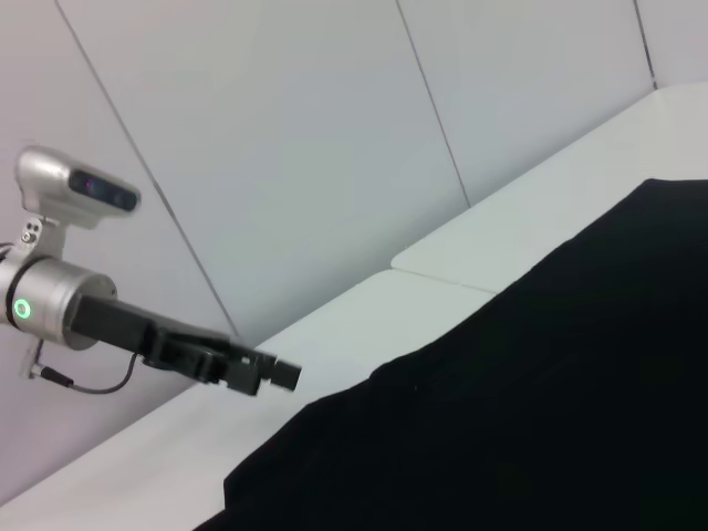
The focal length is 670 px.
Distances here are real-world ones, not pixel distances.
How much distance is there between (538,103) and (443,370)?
0.58 metres

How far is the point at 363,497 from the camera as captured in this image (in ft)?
1.59

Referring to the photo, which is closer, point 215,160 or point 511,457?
point 511,457

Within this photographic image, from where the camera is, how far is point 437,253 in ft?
2.83

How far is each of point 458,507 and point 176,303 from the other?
0.51 meters

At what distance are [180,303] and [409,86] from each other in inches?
16.62

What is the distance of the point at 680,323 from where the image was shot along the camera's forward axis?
521mm

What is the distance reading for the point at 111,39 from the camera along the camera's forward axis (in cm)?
75.4

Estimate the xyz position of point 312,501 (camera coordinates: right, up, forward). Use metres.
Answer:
(-0.036, -0.175, 0.503)

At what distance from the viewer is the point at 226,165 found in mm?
837

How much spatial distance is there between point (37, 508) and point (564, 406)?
53.5 centimetres

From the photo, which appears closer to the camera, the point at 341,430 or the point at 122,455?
the point at 341,430

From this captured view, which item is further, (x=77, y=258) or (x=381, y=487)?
(x=77, y=258)

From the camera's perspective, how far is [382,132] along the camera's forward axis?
918mm

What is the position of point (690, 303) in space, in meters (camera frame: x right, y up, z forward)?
(0.262, -0.029, 0.538)

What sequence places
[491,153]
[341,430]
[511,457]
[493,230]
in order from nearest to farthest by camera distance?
[511,457] → [341,430] → [493,230] → [491,153]

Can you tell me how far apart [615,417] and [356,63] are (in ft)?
1.93

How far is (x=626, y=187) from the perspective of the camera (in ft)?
2.66

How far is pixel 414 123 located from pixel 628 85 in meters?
0.39

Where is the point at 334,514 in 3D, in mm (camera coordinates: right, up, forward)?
(-19, -177, 482)

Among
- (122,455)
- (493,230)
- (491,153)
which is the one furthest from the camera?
(491,153)

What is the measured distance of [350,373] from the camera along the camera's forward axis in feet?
2.20

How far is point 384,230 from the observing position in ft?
3.12
